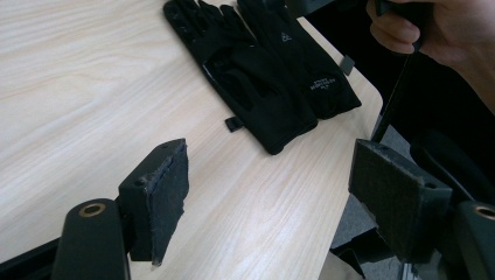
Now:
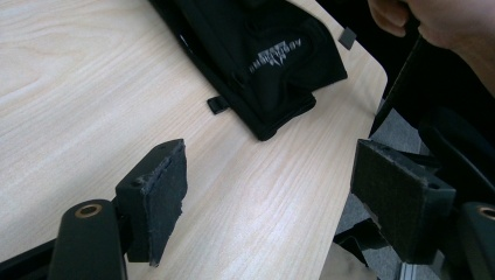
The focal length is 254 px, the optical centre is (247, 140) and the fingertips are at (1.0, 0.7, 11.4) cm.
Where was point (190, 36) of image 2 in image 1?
[211, 65]
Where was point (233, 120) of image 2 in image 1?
[246, 137]
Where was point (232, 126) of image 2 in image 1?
[246, 142]
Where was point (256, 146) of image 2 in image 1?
[265, 160]
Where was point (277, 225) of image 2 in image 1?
[283, 229]
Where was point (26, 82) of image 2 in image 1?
[83, 102]
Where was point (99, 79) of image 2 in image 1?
[138, 101]
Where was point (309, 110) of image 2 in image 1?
[312, 129]
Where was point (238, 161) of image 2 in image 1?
[251, 173]
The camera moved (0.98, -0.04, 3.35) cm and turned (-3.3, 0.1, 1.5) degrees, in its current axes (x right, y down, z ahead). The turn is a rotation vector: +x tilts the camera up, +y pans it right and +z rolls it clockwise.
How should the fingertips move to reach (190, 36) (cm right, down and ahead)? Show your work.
Match in image 1: (211, 65)
Lens distortion: small
Corrected for the turn = (211, 65) rotated by (3.3, -0.1, -1.5) degrees = (208, 50)
Shift in x = 208 - 190 = 18 px
Pixels from centre = 208 - 247 = -39 px
Depth = (focal length × move right - pixels from centre × move ahead) / shift = (254 × 0.98 - (-39) × 3.35) / 18 = (248.92 - (-130.65)) / 18 = 379.57 / 18 = 21.1 cm
Right of the camera = (x - centre x) × depth / focal length = (190 - 247) × 21.1 / 254 = -4.7 cm
Down from the camera = (y - centre y) × depth / focal length = (36 - 140) × 21.1 / 254 = -8.6 cm
From the fingertips = (right, down, depth) - fingertips = (-4.7, -8.6, 21.1) - (1.0, 0.7, 11.4) = (-5.7, -9.3, 9.7) cm
If I closed now, would that point be between the fingertips? no
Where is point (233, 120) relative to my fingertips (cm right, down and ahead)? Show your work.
Match in image 1: (246, 137)
Lens distortion: small
Corrected for the turn = (246, 137) rotated by (3.3, -0.1, -1.5) degrees = (245, 122)
Shift in x = 245 - 233 = 12 px
Pixels from centre = 245 - 247 = -2 px
Depth = (focal length × move right - pixels from centre × move ahead) / shift = (254 × 0.98 - (-2) × 3.35) / 12 = (248.92 - (-6.7)) / 12 = 255.62 / 12 = 21.3 cm
Right of the camera = (x - centre x) × depth / focal length = (233 - 247) × 21.3 / 254 = -1.2 cm
Down from the camera = (y - centre y) × depth / focal length = (120 - 140) × 21.3 / 254 = -1.7 cm
From the fingertips = (right, down, depth) - fingertips = (-1.2, -1.7, 21.3) - (1.0, 0.7, 11.4) = (-2.2, -2.4, 9.9) cm
If I closed now, would that point be between the fingertips? no
